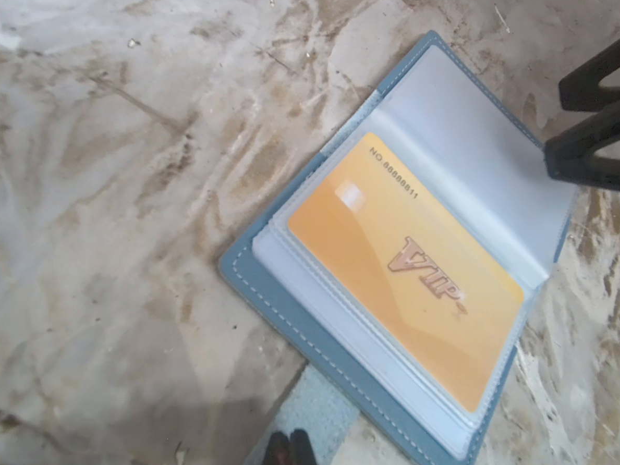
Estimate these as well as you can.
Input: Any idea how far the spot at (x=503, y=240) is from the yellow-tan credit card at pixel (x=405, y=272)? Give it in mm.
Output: 53 mm.
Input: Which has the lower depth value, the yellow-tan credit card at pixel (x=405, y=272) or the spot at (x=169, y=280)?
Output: The spot at (x=169, y=280).
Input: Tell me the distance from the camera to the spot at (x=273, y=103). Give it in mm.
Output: 138 mm.
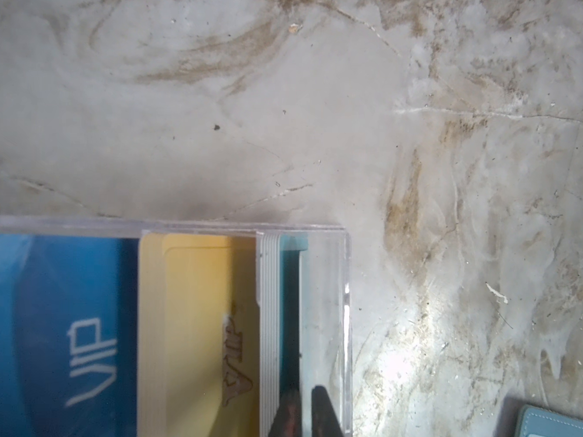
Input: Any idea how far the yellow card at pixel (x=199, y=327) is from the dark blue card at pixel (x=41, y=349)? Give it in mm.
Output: 37 mm.
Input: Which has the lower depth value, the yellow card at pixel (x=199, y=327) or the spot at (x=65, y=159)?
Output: The yellow card at pixel (x=199, y=327).
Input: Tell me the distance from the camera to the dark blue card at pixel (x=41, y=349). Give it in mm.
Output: 73 mm.
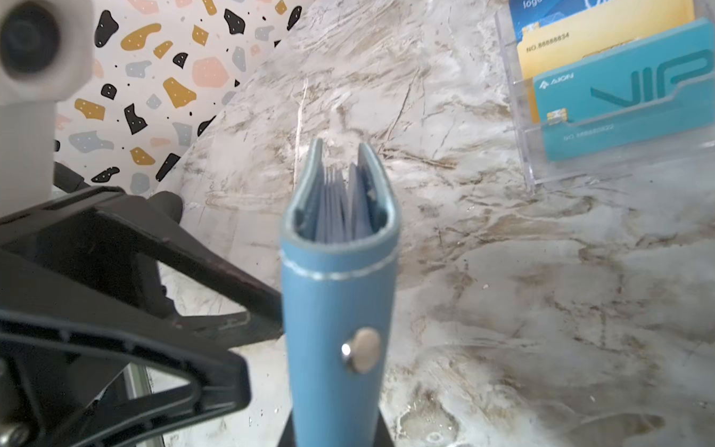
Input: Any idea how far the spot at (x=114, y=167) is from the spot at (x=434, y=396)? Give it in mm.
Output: 610 mm.
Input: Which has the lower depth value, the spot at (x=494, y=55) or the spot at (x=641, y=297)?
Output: The spot at (x=641, y=297).
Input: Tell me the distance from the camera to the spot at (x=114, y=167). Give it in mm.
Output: 580 mm.
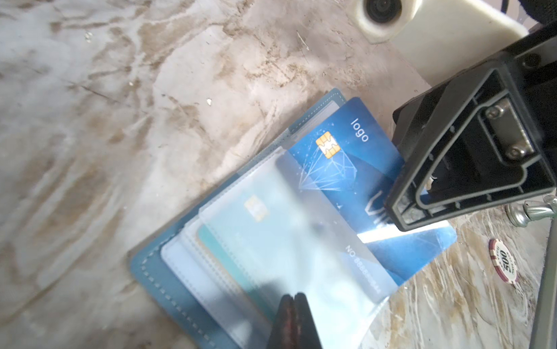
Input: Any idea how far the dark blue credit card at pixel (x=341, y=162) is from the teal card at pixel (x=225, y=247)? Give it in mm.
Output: 66 mm.
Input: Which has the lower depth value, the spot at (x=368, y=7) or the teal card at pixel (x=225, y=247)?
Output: The teal card at pixel (x=225, y=247).
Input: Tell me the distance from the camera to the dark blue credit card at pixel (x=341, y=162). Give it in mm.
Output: 114 mm.
